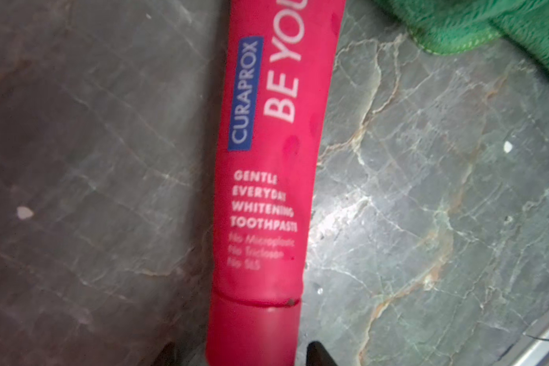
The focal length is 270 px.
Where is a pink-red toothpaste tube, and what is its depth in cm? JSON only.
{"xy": [286, 6], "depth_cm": 7.7}
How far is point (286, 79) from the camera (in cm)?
7.8
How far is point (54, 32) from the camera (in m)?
0.09
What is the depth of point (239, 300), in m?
0.08
